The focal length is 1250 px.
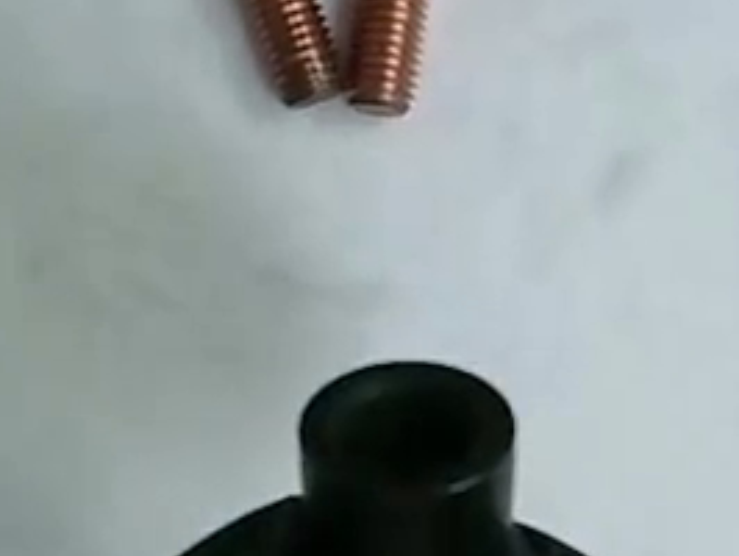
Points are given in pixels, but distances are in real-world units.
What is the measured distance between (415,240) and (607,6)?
0.04 metres

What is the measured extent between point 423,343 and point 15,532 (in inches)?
2.26

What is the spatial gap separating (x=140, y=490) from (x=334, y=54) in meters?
0.06

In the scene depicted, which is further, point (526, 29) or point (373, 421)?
point (526, 29)

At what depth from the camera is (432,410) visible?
121mm

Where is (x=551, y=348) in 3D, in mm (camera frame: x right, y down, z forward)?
(25, 10, 169)

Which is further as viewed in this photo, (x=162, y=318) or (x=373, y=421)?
(x=162, y=318)

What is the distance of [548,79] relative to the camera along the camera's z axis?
173mm

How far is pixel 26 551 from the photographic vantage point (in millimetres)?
159

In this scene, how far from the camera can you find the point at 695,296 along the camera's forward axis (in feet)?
0.56

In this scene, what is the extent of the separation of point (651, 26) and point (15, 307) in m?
0.09

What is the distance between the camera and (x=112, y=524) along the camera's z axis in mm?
161

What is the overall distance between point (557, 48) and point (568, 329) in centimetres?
3.9

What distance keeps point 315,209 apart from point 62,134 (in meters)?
0.03

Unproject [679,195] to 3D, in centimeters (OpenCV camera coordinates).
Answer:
(4.3, -1.1, 17.3)

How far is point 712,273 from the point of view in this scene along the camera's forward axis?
172 mm

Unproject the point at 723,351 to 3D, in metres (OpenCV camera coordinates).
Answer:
(0.049, 0.010, 0.171)

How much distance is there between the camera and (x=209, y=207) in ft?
0.55

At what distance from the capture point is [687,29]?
0.576 feet

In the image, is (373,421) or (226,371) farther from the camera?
(226,371)

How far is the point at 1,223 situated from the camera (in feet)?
0.54
